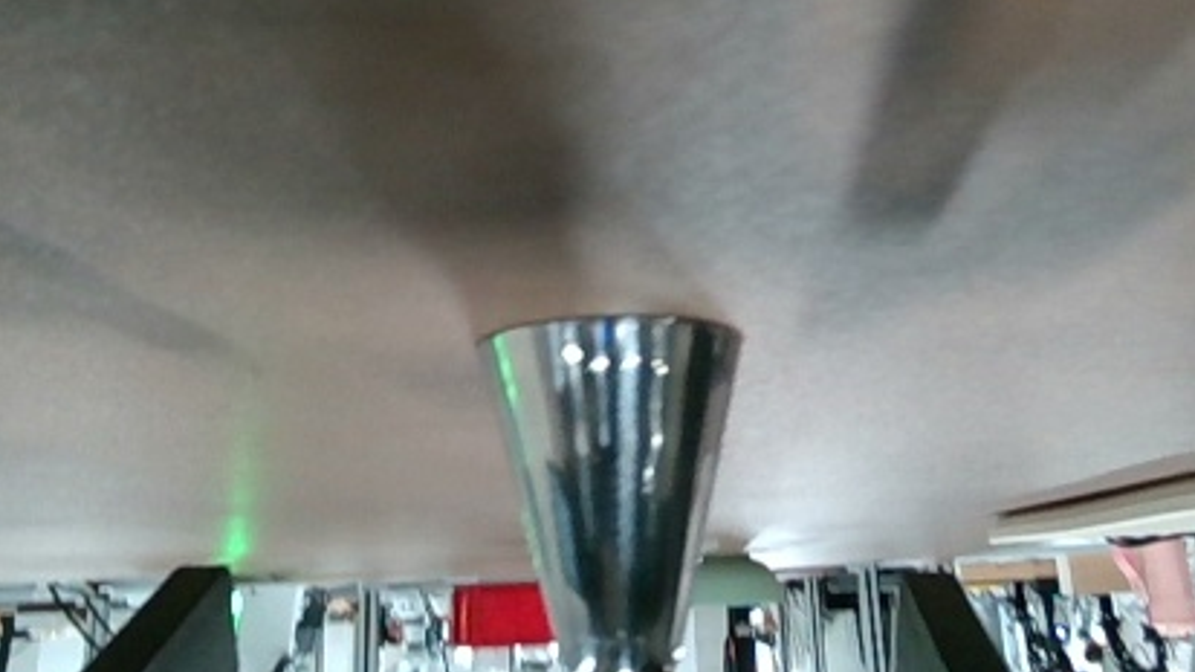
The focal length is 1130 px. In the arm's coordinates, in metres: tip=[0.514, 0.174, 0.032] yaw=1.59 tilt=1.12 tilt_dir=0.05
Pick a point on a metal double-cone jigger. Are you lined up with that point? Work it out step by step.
Metal double-cone jigger: pixel (611, 401)
Spot straight below the gripper: (566, 636)
Error right in the picture ≈ 0.008 m
Error up in the picture ≈ 0.019 m
Picture right, in the arm's axes = (cos(yaw), sin(yaw)) = (cos(1.59), sin(1.59)) = (-0.019, 1.000)
Picture up, in the arm's axes = (-sin(yaw), cos(yaw)) = (-1.000, -0.019)
Move = error right * picture right + error up * picture up = 0.008 * (-0.019, 1.000) + 0.019 * (-1.000, -0.019) = (-0.019, 0.008) m
Goal = tip + move = (0.514, 0.174) + (-0.019, 0.008) = (0.495, 0.182) m
Length of the move = sqrt((-0.019)^2 + 0.008^2) = 0.021 m
Lined up (within 0.02 m)? 0.021 >= 0.02, so no
